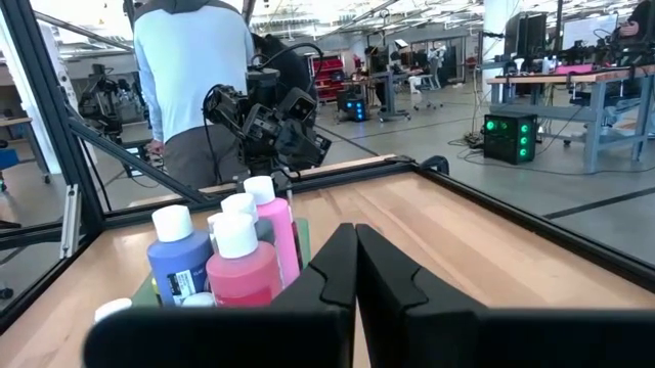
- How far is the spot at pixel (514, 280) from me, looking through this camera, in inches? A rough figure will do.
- 15 in or so.
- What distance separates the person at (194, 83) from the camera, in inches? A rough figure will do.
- Around 54 in.
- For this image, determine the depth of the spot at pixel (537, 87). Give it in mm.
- Depth: 3380 mm.
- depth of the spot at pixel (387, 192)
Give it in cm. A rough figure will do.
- It's 71 cm away.
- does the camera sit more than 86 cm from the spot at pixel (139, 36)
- yes
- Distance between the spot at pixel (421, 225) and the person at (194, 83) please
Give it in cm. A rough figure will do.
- Estimated: 120 cm.
